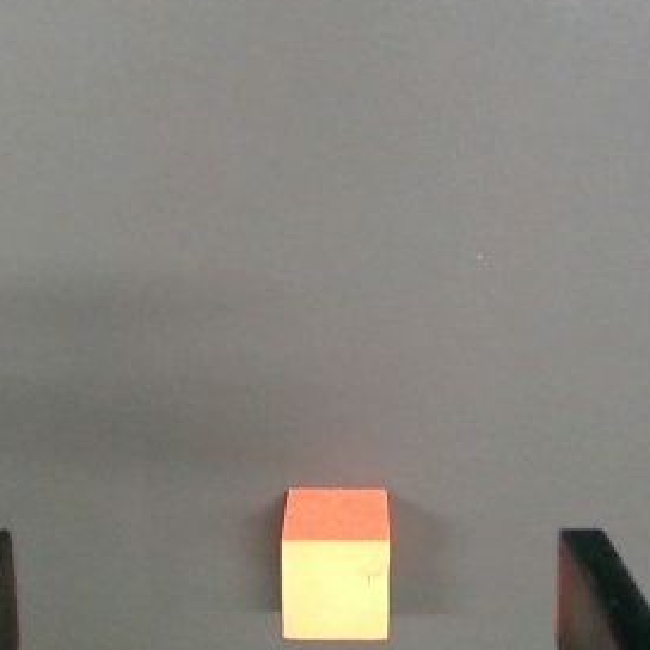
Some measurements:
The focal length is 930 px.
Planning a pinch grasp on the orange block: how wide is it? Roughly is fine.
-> 6 centimeters
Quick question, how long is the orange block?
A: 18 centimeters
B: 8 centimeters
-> B
